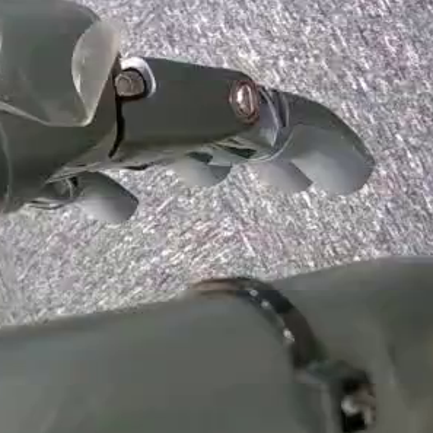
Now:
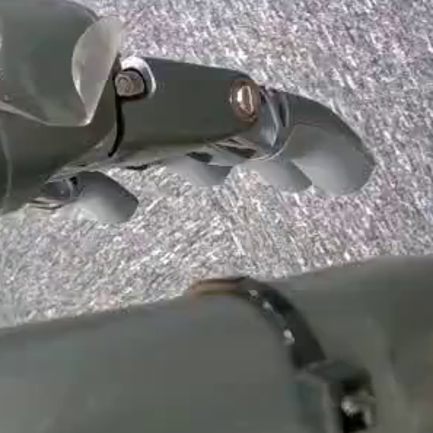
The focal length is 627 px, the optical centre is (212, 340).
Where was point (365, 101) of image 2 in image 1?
[377, 104]
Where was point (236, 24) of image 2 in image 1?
[250, 25]
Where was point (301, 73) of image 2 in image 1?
[313, 75]
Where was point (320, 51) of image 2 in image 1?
[332, 53]
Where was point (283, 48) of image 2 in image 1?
[296, 50]
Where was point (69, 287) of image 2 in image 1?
[79, 286]
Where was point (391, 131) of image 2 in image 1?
[403, 135]
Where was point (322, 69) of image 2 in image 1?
[335, 71]
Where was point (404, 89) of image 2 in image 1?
[417, 92]
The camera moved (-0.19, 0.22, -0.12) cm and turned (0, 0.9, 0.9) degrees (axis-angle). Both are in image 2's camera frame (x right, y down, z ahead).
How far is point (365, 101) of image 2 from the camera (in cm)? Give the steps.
Same point in image 1: (377, 104)
Lens distortion: small
Corrected for the turn = (377, 104) rotated by (0, -0.9, -0.9) degrees = (363, 102)
Disparity in x = 363 - 365 = -2 px, too small to triangulate
Estimated depth ≈ 84.2 cm
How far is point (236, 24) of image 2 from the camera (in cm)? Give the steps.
Same point in image 1: (250, 25)
Lens distortion: small
Corrected for the turn = (250, 25) rotated by (0, -0.9, -0.9) degrees = (235, 25)
Disparity in x = 235 - 236 = -1 px, too small to triangulate
Estimated depth ≈ 93.4 cm
